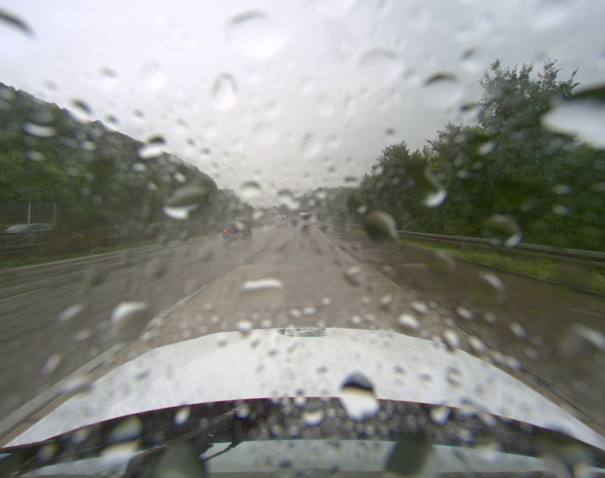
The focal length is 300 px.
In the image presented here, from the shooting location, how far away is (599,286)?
228 inches

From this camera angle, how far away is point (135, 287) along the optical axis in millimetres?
6712

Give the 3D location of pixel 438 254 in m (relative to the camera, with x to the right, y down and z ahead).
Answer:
(5.50, 0.57, 12.31)

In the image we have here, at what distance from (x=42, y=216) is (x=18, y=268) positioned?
4032 centimetres

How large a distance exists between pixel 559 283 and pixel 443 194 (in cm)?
1467

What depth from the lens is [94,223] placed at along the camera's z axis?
168 feet

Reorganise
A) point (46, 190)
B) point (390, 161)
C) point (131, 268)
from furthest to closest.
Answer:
point (46, 190)
point (390, 161)
point (131, 268)

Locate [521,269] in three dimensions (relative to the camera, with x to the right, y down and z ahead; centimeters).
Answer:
(554, 73, 779)

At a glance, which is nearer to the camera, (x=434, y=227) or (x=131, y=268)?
(x=131, y=268)

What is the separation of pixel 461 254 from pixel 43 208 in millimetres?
51699

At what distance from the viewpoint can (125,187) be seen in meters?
65.4

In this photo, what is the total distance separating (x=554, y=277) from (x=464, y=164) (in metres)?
10.6

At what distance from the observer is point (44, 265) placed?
11253 millimetres

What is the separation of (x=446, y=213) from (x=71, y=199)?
52.2 m

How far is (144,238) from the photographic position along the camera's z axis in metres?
20.7

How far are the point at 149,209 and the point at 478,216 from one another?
71.0 metres

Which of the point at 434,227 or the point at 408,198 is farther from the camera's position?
the point at 408,198

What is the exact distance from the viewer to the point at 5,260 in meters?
11.7

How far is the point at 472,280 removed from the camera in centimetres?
725

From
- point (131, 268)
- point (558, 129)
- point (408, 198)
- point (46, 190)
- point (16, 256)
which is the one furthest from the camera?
point (46, 190)

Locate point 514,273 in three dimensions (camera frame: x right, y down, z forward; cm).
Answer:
(549, 87, 797)

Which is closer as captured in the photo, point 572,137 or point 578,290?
point 578,290

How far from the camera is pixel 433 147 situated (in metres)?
17.0
